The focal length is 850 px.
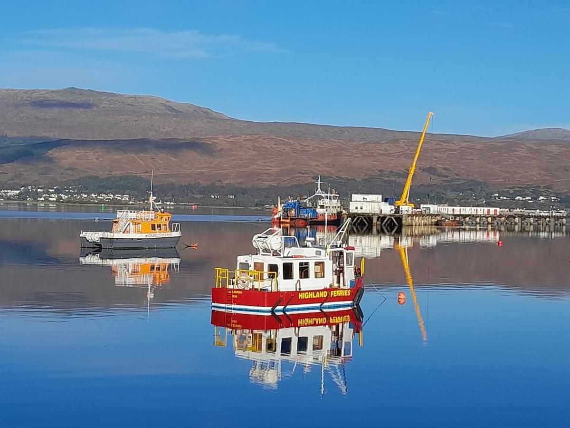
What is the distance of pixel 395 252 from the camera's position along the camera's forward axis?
6406 cm

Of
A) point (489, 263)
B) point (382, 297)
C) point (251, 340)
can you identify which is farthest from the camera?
point (489, 263)

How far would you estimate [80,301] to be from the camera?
3381 cm

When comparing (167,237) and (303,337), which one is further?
(167,237)

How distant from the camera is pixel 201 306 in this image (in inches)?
1291

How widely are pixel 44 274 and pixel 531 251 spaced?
4119 cm

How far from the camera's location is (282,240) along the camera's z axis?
31.4 meters

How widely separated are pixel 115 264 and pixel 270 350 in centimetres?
2754

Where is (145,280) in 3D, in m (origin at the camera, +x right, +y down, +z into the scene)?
(-6.87, 3.28, 41.94)

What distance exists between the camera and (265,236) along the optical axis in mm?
32438

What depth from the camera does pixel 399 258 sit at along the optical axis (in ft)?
190

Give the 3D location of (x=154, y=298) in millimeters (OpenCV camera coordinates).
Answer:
(-5407, 3484, 35281)

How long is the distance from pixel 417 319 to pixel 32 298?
15.2m

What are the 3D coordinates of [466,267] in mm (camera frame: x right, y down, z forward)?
(11175, 3295, 52656)

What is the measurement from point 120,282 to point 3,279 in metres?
5.52

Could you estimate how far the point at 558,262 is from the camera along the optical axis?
58.4 m

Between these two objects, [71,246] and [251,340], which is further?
[71,246]

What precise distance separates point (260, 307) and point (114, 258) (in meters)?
27.7

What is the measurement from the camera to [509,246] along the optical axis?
7531cm

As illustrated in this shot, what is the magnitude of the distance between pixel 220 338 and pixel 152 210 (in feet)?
137

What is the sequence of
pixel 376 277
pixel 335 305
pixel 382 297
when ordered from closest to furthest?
1. pixel 335 305
2. pixel 382 297
3. pixel 376 277

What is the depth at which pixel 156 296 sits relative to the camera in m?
35.8

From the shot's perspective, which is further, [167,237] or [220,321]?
[167,237]
